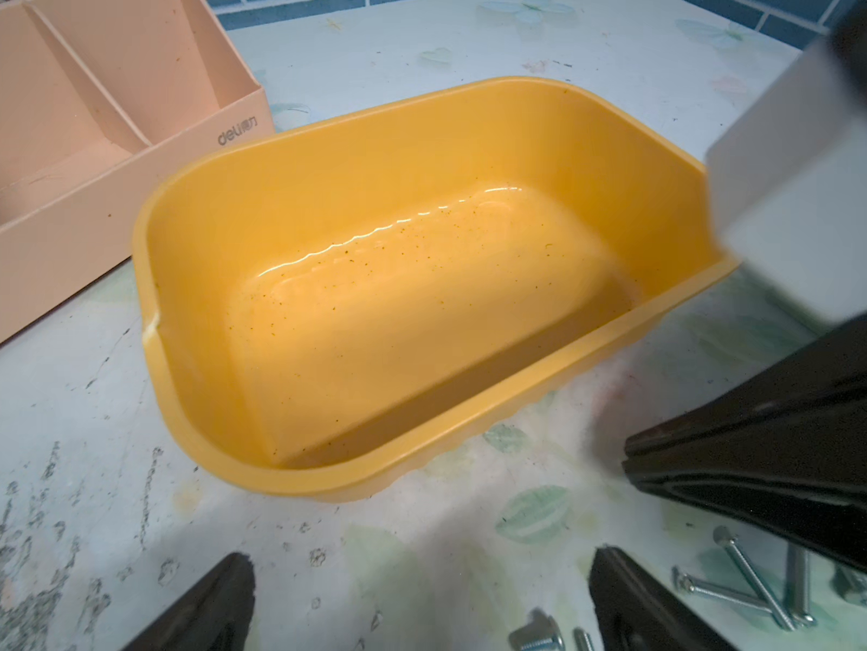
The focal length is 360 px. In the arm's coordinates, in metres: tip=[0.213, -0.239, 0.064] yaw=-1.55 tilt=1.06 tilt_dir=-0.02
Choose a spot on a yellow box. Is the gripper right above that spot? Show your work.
Yellow box: at (389, 267)
Spot straight below the gripper: (415, 570)
Error right in the picture ~ -0.017 m
Error up in the picture ~ 0.147 m
Picture right, in the arm's axes = (cos(yaw), sin(yaw)) = (cos(-1.55), sin(-1.55)) = (0.021, -1.000)
Picture up, in the arm's axes = (-sin(yaw), cos(yaw)) = (1.000, 0.021)
Move = error right * picture right + error up * picture up = -0.017 * (0.021, -1.000) + 0.147 * (1.000, 0.021) = (0.147, 0.020) m
Goal = tip + move = (0.213, -0.239) + (0.147, 0.020) = (0.360, -0.219) m
Distance to move = sqrt(0.147**2 + 0.020**2) = 0.148 m
Lined up (within 0.02 m)? 0.148 >= 0.02, so no
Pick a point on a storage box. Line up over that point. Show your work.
Storage box: at (75, 98)
Spot straight below the gripper: (415, 570)
Error right in the picture ~ -0.201 m
Error up in the picture ~ 0.218 m
Picture right, in the arm's axes = (cos(yaw), sin(yaw)) = (cos(-1.55), sin(-1.55)) = (0.021, -1.000)
Picture up, in the arm's axes = (-sin(yaw), cos(yaw)) = (1.000, 0.021)
Move = error right * picture right + error up * picture up = -0.201 * (0.021, -1.000) + 0.218 * (1.000, 0.021) = (0.214, 0.206) m
Goal = tip + move = (0.213, -0.239) + (0.214, 0.206) = (0.427, -0.033) m
Distance to move = sqrt(0.214**2 + 0.206**2) = 0.297 m
Lined up before the move (within 0.02 m)? 0.297 >= 0.02, so no
